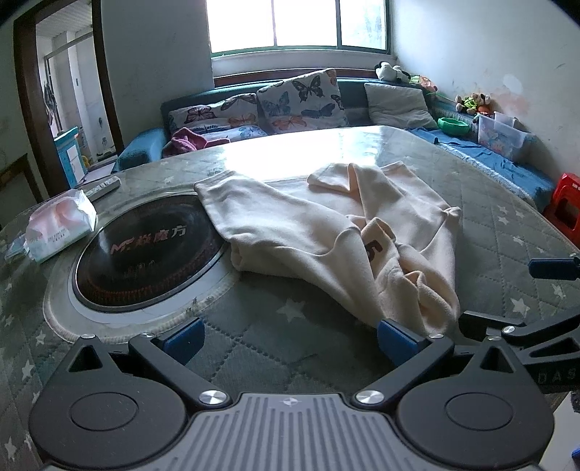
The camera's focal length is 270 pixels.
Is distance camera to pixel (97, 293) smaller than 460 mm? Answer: Yes.
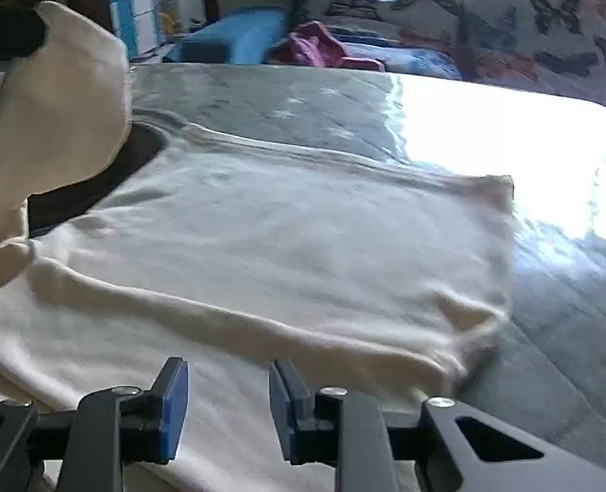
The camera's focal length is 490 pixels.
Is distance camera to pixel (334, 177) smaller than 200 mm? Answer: No.
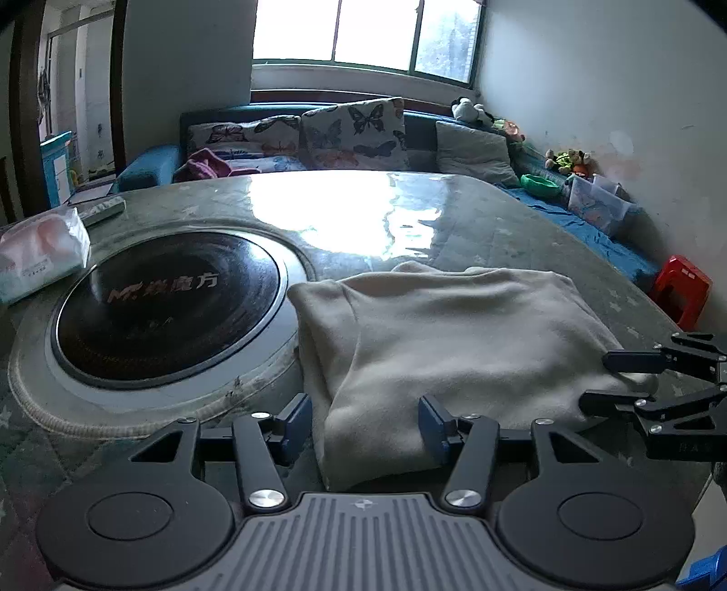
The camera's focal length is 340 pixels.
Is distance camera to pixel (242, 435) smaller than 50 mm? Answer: No.
